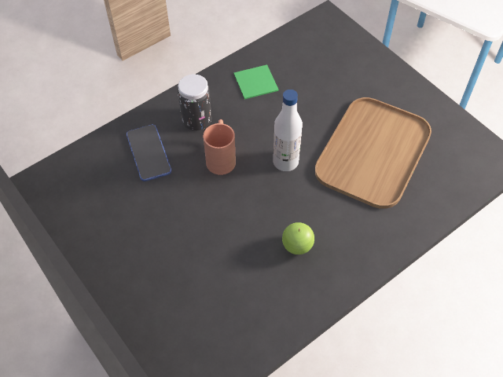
**Question:** What's the spatial distance between the bottle seen at (x=288, y=133) and the tile seen at (x=255, y=82)? Tell me briefly.
**Answer:** Around 0.31 m.

**Question:** What's the length of the vector from the tray seen at (x=373, y=152) to the phone seen at (x=148, y=152)? Tell me briefly.
**Answer:** approx 0.53 m

**Question:** Please give distance of pixel (x=332, y=248) from pixel (x=285, y=130). Tell me briefly.
**Answer:** Roughly 0.27 m in a straight line.

**Question:** For my depth test, please say which of the tile seen at (x=255, y=82) and the bottle seen at (x=288, y=133) is the farther object. Tell me briefly.
**Answer:** I'd go with the tile.

**Question:** Say whether the phone seen at (x=148, y=152) is located less than 0.7 m from the camera that shot this. (yes/no)
**Answer:** No.

**Question:** Tell me the distance from the viewpoint to pixel (x=165, y=89). Tell me briefly.
**Answer:** Roughly 2.81 m.

**Question:** Guess how far pixel (x=285, y=130) is from the lens. Tell me briefly.
**Answer:** Around 1.41 m.

**Question:** Find the depth of pixel (x=324, y=177). Tell me briefly.
**Answer:** 1.51 m or so.

